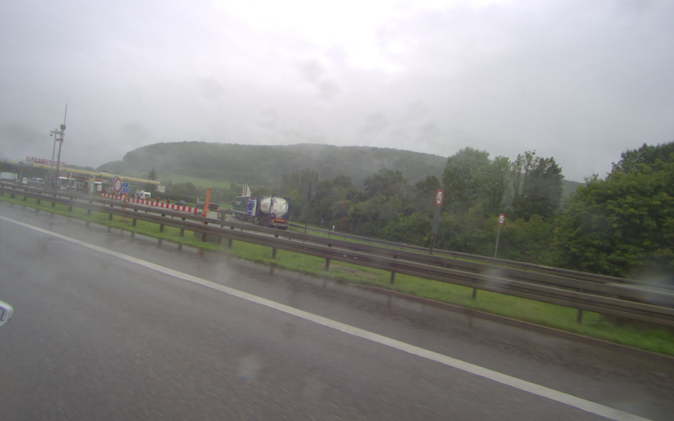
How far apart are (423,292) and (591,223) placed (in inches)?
745

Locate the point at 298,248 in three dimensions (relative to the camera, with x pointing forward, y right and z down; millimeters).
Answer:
(10147, -1173, 806)

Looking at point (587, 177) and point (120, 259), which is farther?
point (587, 177)

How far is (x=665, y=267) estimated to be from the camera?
18.1 metres

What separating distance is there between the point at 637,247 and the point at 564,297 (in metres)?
17.2

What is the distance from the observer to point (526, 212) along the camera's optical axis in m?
69.9

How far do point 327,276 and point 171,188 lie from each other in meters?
10.1

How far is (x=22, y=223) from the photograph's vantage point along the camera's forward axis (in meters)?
11.6

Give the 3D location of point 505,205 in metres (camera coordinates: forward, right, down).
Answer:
(19.23, 9.28, -0.77)

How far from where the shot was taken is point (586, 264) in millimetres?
20789

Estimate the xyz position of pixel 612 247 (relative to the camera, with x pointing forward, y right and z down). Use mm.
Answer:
(20633, 16297, 1551)

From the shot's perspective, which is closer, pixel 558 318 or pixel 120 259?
pixel 558 318

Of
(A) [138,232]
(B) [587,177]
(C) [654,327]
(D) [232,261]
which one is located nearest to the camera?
(C) [654,327]

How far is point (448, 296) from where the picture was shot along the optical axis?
7835 millimetres

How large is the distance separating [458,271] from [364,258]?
2394 millimetres

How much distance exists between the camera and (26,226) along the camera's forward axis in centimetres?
1105

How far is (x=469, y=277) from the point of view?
768 cm

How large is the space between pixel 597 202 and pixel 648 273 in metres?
4.57

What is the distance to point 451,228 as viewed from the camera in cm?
6125

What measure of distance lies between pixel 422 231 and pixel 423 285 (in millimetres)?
60466

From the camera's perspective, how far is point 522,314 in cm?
690

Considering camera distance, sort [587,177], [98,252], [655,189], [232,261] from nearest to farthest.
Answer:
[98,252]
[232,261]
[655,189]
[587,177]

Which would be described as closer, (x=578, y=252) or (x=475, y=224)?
(x=578, y=252)
